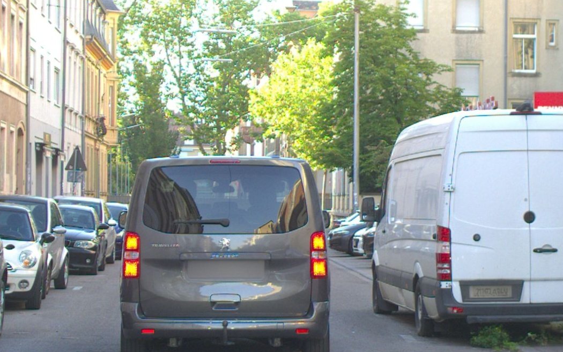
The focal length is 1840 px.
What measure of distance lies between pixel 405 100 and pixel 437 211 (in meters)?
55.0

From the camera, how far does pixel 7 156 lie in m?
49.7

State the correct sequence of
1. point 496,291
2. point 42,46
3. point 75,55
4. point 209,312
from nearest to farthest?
point 209,312
point 496,291
point 42,46
point 75,55

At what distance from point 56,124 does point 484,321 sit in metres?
44.3

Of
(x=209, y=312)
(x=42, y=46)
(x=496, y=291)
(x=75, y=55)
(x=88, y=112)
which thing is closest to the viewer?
(x=209, y=312)

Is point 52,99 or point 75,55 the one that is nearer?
point 52,99

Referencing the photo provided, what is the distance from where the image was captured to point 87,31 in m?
73.6

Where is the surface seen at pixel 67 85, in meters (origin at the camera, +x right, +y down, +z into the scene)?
(-7.67, -3.23, 65.73)

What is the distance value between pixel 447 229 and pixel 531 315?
1289mm

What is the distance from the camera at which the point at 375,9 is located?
253ft

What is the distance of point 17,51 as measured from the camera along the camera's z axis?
51.6 meters

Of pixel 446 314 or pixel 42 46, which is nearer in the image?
pixel 446 314

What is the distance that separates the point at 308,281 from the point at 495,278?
14.8 ft

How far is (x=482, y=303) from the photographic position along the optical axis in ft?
63.7

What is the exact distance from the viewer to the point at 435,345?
19599 mm

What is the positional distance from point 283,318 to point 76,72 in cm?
5465

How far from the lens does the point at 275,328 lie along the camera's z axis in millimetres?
15226

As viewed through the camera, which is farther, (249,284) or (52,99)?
(52,99)

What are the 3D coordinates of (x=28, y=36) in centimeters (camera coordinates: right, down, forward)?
(-749, -410, 5441)

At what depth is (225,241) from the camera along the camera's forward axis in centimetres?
1534

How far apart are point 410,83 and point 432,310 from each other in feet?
182

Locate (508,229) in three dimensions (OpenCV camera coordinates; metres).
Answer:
(2.40, 0.56, 19.43)

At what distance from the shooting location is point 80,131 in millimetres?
72029
